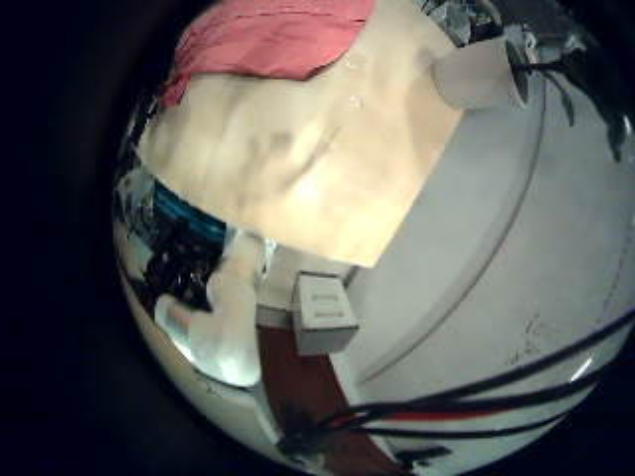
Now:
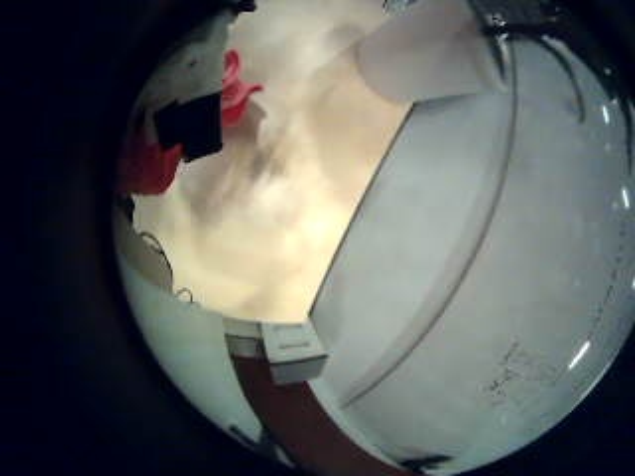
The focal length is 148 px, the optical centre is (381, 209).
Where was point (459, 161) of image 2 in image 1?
[495, 160]
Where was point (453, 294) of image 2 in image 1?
[483, 270]
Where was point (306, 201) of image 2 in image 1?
[400, 167]
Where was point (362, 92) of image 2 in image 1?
[437, 102]
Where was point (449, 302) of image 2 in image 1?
[479, 277]
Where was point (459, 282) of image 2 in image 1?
[489, 260]
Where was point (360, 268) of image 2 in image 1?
[400, 247]
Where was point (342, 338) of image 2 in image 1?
[373, 311]
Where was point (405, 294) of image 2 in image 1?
[441, 269]
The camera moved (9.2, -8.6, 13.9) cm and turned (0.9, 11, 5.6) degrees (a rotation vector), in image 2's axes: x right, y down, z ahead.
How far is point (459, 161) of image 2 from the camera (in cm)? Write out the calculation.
Same point in image 1: (495, 160)
Lens distortion: too large to triangulate
Depth ≈ 65.3 cm
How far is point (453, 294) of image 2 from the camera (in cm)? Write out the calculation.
Same point in image 1: (483, 270)
Lens distortion: too large to triangulate
Depth ≈ 49.6 cm
